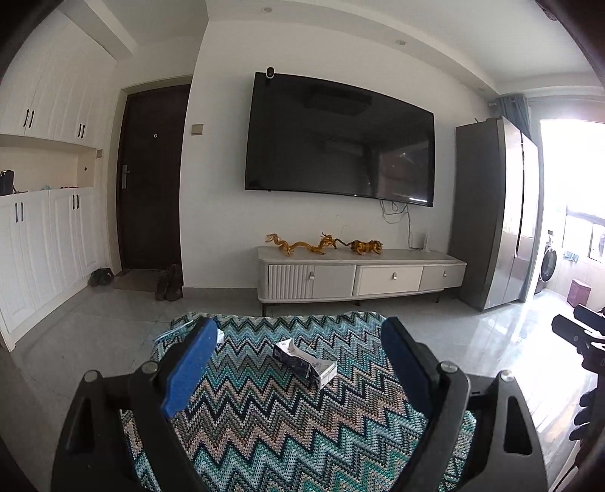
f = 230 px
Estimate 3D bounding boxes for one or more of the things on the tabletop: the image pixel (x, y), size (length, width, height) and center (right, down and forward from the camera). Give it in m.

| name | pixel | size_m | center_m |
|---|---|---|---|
| white tissue box | [319, 372] | [0.125, 0.048, 0.037] | [0.003, 0.228, 0.409] |

